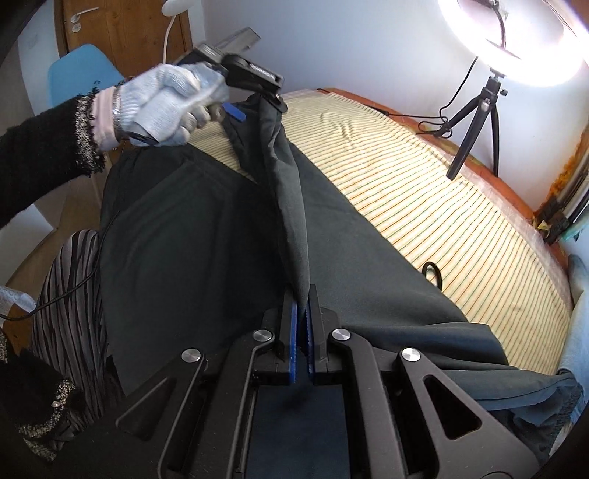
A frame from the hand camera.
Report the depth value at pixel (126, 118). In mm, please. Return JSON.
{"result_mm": 161}

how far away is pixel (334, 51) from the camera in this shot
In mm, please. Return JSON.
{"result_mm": 494}

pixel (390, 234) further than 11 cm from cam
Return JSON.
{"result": true}

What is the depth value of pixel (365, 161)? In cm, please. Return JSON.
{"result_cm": 30.8}

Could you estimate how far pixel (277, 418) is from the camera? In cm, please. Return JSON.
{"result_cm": 12.2}

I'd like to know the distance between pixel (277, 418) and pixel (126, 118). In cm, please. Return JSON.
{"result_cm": 29.5}

